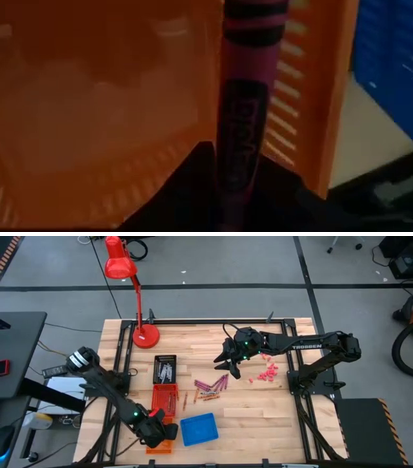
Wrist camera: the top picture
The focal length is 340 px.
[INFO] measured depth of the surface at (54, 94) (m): 0.122
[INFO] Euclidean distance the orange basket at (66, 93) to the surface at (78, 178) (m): 0.041
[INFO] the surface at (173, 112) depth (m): 0.146
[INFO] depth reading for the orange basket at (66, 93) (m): 0.123
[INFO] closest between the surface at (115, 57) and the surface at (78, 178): surface at (115, 57)
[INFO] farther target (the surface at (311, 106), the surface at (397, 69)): surface at (397, 69)
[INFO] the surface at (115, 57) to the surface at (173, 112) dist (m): 0.036
